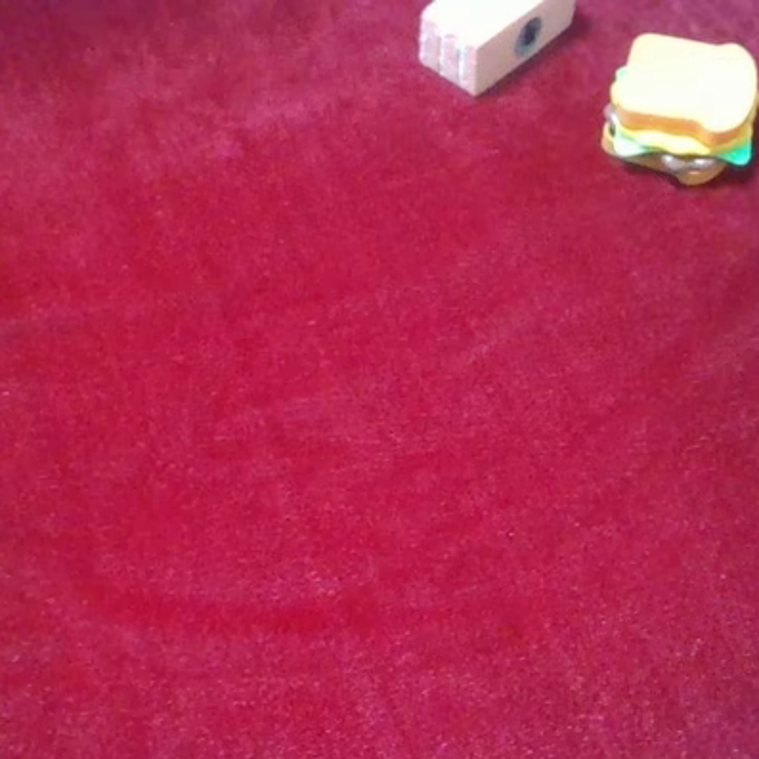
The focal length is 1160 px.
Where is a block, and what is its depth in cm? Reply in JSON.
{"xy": [473, 39], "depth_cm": 48.8}
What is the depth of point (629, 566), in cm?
39.1
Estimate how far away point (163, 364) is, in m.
0.441
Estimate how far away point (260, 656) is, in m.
0.381
